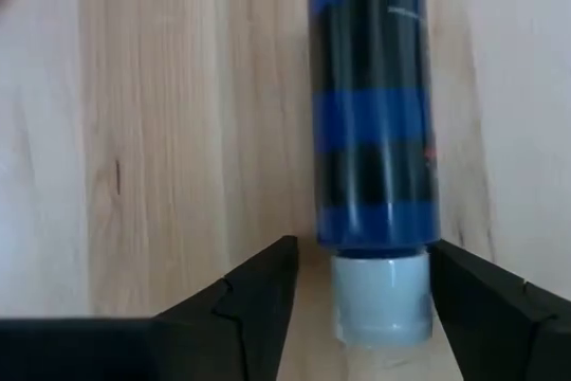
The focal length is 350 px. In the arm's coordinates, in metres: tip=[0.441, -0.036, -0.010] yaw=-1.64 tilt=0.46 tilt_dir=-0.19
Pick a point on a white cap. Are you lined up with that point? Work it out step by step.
White cap: at (381, 286)
Where the gripper would land: (365, 251)
Offset right in the picture: about -0.001 m
Offset up in the picture: about -0.006 m
Picture right, in the arm's axes = (cos(yaw), sin(yaw)) = (cos(-1.64), sin(-1.64)) = (-0.069, -0.998)
Picture up, in the arm's axes = (-sin(yaw), cos(yaw)) = (0.998, -0.069)
Move = offset right * picture right + offset up * picture up = -0.001 * (-0.069, -0.998) + (-0.006) * (0.998, -0.069) = (-0.006, 0.001) m
Goal = tip + move = (0.441, -0.036) + (-0.006, 0.001) = (0.435, -0.035) m
Distance to move = sqrt((-0.006)^2 + 0.001^2) = 0.006 m
Lined up (within 0.02 m)? 0.006 < 0.02, so yes
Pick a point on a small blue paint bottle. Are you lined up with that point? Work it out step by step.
Small blue paint bottle: at (369, 59)
Where the gripper would land: (365, 251)
Offset right in the picture: about -0.003 m
Offset up in the picture: about 0.048 m
Picture right, in the arm's axes = (cos(yaw), sin(yaw)) = (cos(-1.64), sin(-1.64)) = (-0.069, -0.998)
Picture up, in the arm's axes = (-sin(yaw), cos(yaw)) = (0.998, -0.069)
Move = offset right * picture right + offset up * picture up = -0.003 * (-0.069, -0.998) + 0.048 * (0.998, -0.069) = (0.048, 0.000) m
Goal = tip + move = (0.441, -0.036) + (0.048, 0.000) = (0.489, -0.036) m
Distance to move = sqrt(0.048^2 + 0.000^2) = 0.048 m
Lined up (within 0.02 m)? 0.048 >= 0.02, so no
